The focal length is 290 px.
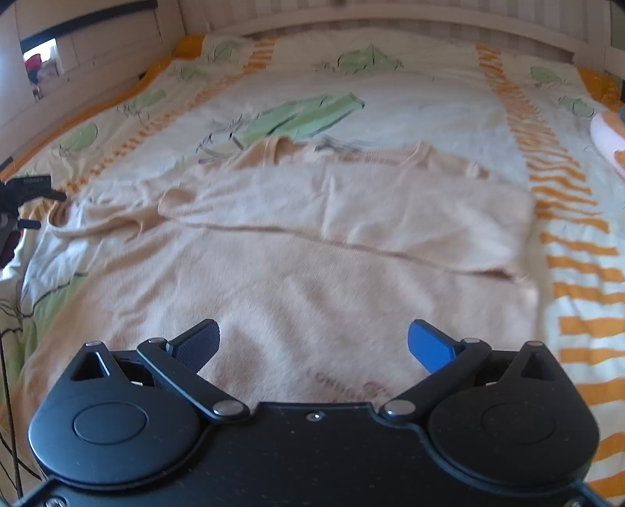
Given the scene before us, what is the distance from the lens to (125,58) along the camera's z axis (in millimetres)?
830

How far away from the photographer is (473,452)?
0.039 metres

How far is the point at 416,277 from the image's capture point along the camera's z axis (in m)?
0.189

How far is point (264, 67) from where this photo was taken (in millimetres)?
913

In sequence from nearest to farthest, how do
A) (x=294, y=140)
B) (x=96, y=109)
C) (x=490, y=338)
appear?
(x=490, y=338)
(x=294, y=140)
(x=96, y=109)

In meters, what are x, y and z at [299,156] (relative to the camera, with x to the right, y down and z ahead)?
(-0.021, -0.122, 0.348)

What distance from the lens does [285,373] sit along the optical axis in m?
0.151

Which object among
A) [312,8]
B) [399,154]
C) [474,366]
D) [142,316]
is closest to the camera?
[474,366]

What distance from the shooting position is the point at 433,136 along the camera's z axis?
349 millimetres

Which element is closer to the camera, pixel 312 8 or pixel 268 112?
pixel 268 112

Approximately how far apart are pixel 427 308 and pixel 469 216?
0.099 meters

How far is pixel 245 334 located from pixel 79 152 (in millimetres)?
768

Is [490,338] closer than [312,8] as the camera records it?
Yes

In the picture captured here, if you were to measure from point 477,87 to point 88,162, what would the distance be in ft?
3.261

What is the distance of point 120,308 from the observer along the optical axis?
0.656 feet

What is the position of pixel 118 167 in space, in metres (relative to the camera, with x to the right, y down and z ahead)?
(-0.415, -0.184, 0.490)

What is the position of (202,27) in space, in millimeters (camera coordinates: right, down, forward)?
(-558, -1123, 1024)

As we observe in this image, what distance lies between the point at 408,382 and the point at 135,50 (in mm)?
1475

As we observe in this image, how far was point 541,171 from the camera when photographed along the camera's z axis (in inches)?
10.68

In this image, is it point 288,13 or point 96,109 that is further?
point 288,13

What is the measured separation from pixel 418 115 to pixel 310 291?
1.219 ft

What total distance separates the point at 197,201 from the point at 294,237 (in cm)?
14.5

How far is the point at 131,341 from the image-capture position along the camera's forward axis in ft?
0.576
